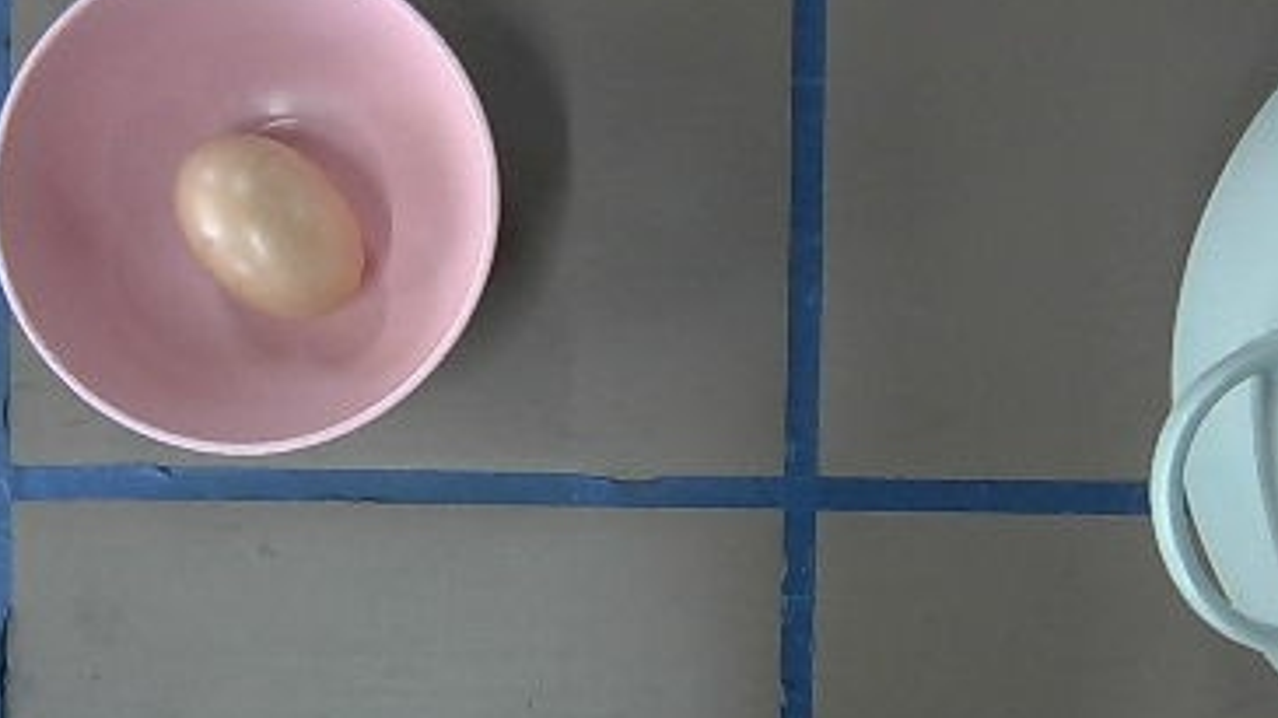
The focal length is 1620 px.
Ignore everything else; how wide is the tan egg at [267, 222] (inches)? 2.3 inches
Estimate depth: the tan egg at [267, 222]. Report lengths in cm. 45.8 centimeters
